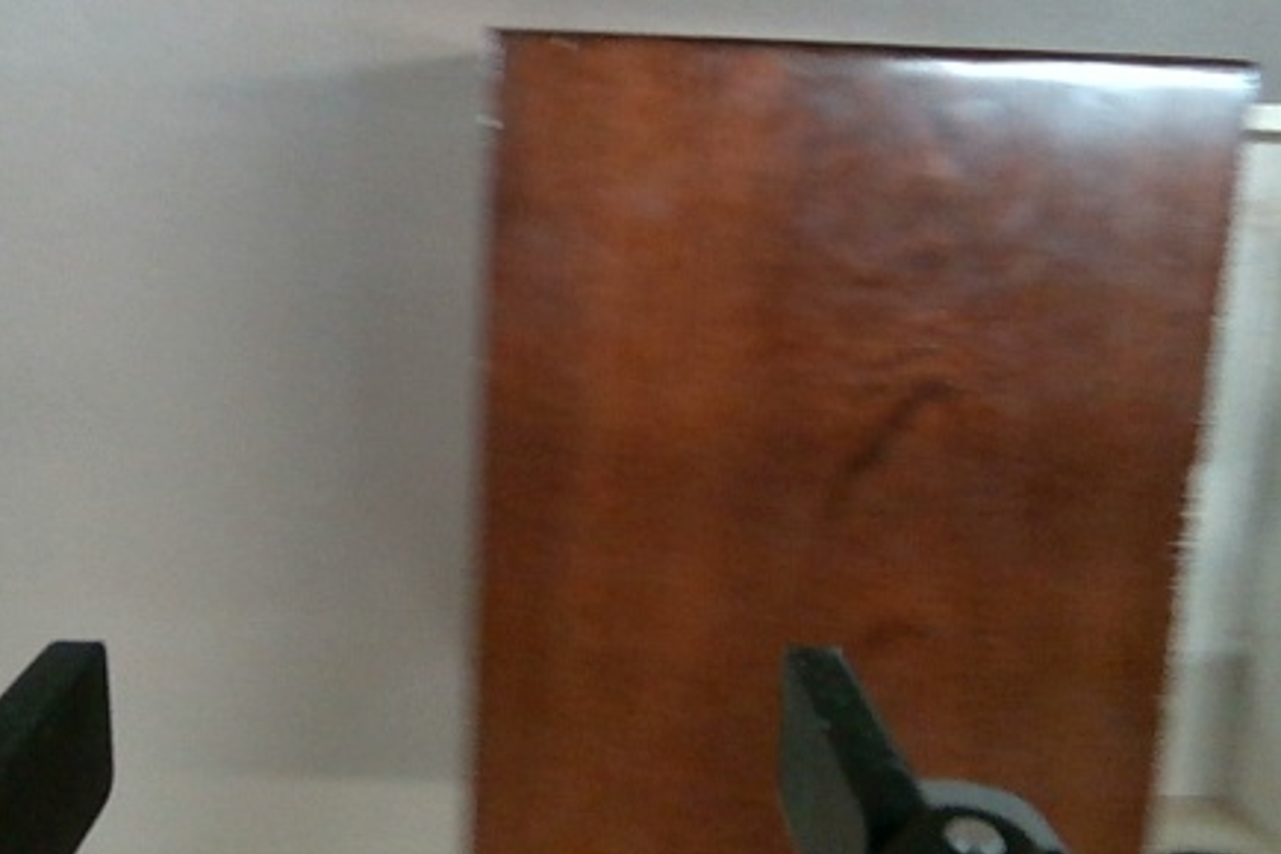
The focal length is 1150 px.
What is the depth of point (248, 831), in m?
0.649
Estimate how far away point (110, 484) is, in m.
0.617
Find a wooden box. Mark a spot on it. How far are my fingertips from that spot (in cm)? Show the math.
Where the fingertips would meet: at (444, 706), depth ≈ 16.4 cm
Wooden box: at (840, 469), depth ≈ 39.9 cm
Forward = object depth - fingertip depth = 39.9 - 16.4 = 23.5 cm
Right of the fingertips ≈ 12.4 cm
Down from the fingertips ≈ 0.6 cm
Total distance = sqrt(forward^2 + right^2 + down^2) = sqrt(23.5^2 + 12.4^2 + 0.6^2) = 26.6 cm
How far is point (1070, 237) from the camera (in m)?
0.387
